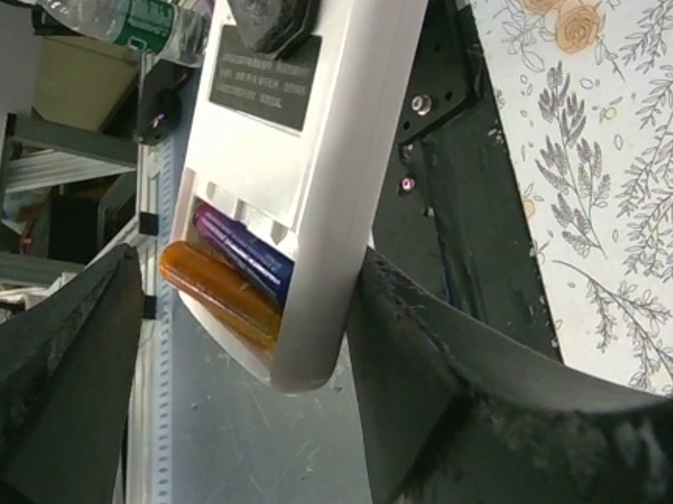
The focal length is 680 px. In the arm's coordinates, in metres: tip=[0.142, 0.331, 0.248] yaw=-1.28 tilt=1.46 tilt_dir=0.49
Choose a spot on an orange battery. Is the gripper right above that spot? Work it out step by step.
Orange battery: at (198, 274)
Spot straight below the gripper: (241, 252)
Offset right in the picture ≈ -0.006 m
Offset up in the picture ≈ -0.006 m
Picture right, in the arm's axes = (cos(yaw), sin(yaw)) = (cos(-1.28), sin(-1.28)) = (0.287, -0.958)
Picture up, in the arm's axes = (-sin(yaw), cos(yaw)) = (0.958, 0.287)
Move = offset right · picture right + offset up · picture up = -0.006 · (0.287, -0.958) + (-0.006) · (0.958, 0.287) = (-0.007, 0.004) m
New position = tip + move = (0.142, 0.331) + (-0.007, 0.004) = (0.135, 0.335) m
Length of the move = √((-0.007)² + 0.004²) = 0.008 m
Lined up (within 0.02 m)? 0.008 < 0.02, so yes
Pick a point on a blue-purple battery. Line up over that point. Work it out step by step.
Blue-purple battery: at (264, 263)
Spot straight below the gripper: (241, 252)
Offset right in the picture ≈ 0.017 m
Offset up in the picture ≈ -0.009 m
Picture right, in the arm's axes = (cos(yaw), sin(yaw)) = (cos(-1.28), sin(-1.28)) = (0.287, -0.958)
Picture up, in the arm's axes = (-sin(yaw), cos(yaw)) = (0.958, 0.287)
Move = offset right · picture right + offset up · picture up = 0.017 · (0.287, -0.958) + (-0.009) · (0.958, 0.287) = (-0.004, -0.019) m
New position = tip + move = (0.142, 0.331) + (-0.004, -0.019) = (0.138, 0.312) m
Length of the move = √((-0.004)² + (-0.019)²) = 0.019 m
Lined up to begin with (within 0.02 m)? 0.019 < 0.02, so yes
